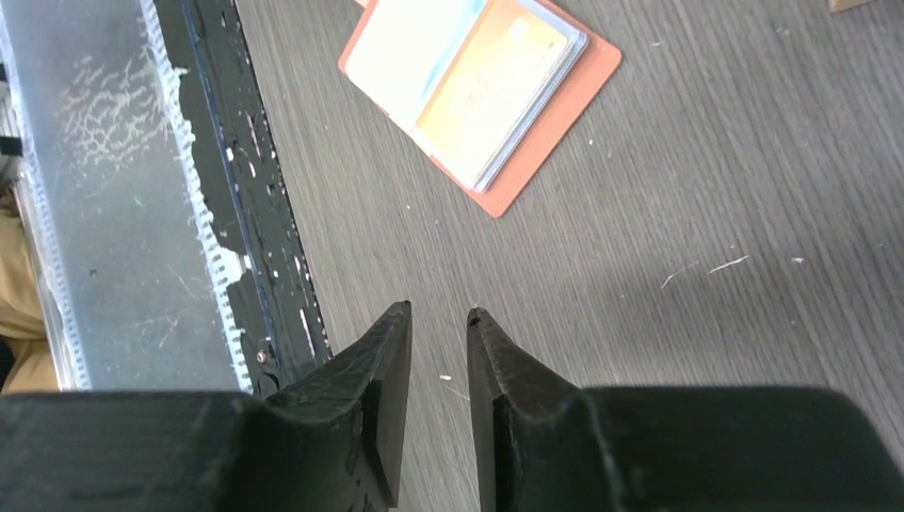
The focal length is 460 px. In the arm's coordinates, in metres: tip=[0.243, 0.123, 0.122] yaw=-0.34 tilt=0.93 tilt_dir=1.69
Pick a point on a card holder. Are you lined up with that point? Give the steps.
Card holder: at (597, 63)
Where the gripper would land if lowered vertically: (550, 280)
Gap right in the image ≈ 0.025 m
Gap up in the image ≈ 0.109 m
Image right, in the arm's axes = (cos(yaw), sin(yaw)) = (cos(-0.34), sin(-0.34)) = (0.943, -0.333)
Image up, in the arm's axes = (-sin(yaw), cos(yaw)) = (0.333, 0.943)
Move = gap right * image right + gap up * image up = 0.025 * (0.943, -0.333) + 0.109 * (0.333, 0.943) = (0.060, 0.094) m
Goal = tip + move = (0.243, 0.123) + (0.060, 0.094) = (0.303, 0.217) m
Length of the move = sqrt(0.060^2 + 0.094^2) = 0.112 m
Lined up (within 0.02 m)? 0.112 >= 0.02, so no
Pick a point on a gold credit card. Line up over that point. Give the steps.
Gold credit card: at (506, 61)
Where the gripper would land if lowered vertically: (550, 280)
Gap right in the image ≈ -0.019 m
Gap up in the image ≈ 0.115 m
Image right, in the arm's axes = (cos(yaw), sin(yaw)) = (cos(-0.34), sin(-0.34)) = (0.943, -0.333)
Image up, in the arm's axes = (-sin(yaw), cos(yaw)) = (0.333, 0.943)
Move = gap right * image right + gap up * image up = -0.019 * (0.943, -0.333) + 0.115 * (0.333, 0.943) = (0.020, 0.115) m
Goal = tip + move = (0.243, 0.123) + (0.020, 0.115) = (0.263, 0.238) m
Length of the move = sqrt(0.020^2 + 0.115^2) = 0.117 m
Lined up already (within 0.02 m)? 0.117 >= 0.02, so no
